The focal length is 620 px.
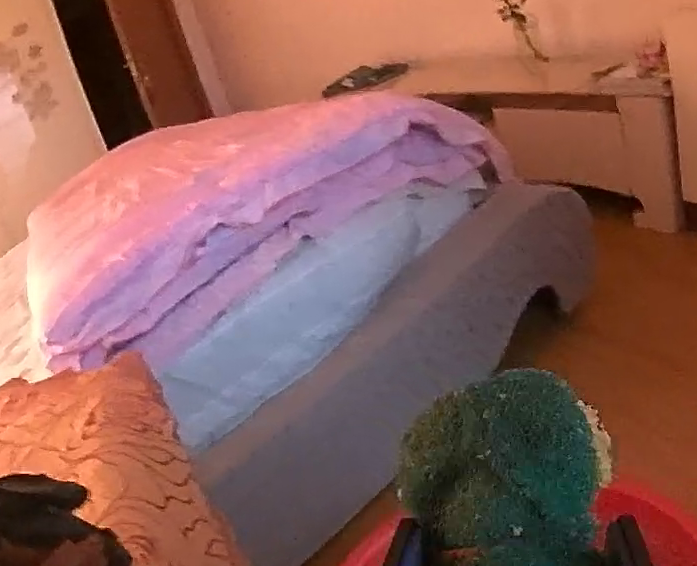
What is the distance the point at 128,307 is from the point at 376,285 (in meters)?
0.431

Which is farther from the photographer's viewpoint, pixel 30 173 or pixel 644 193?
pixel 30 173

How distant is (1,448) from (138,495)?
21.3cm

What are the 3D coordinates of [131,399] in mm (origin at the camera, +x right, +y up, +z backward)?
(-174, -83, -460)

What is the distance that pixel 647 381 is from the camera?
104.5cm

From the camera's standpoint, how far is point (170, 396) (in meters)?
0.932

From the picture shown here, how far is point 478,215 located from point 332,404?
48.6 centimetres

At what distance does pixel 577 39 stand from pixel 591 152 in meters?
0.594

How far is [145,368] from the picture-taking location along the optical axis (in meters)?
0.523

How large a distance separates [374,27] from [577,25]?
3.771 ft

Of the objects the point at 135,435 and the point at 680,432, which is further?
the point at 680,432

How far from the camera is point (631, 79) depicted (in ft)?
4.523

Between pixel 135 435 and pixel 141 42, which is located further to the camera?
pixel 141 42

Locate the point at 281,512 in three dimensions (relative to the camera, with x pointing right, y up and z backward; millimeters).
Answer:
(-121, -363, -954)

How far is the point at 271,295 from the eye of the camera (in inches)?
39.15

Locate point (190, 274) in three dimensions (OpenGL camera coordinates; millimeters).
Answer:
(-251, 19, -956)

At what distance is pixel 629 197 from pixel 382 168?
820 mm

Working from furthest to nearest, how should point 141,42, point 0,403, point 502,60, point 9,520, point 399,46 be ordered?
point 141,42 → point 399,46 → point 502,60 → point 0,403 → point 9,520

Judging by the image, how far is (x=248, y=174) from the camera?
102.7 cm

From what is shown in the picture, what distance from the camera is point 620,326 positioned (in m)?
1.217

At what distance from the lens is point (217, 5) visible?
3.924 m

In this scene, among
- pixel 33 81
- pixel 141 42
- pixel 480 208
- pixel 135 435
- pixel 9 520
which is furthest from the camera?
pixel 141 42

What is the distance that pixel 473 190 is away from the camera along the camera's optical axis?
48.97 inches
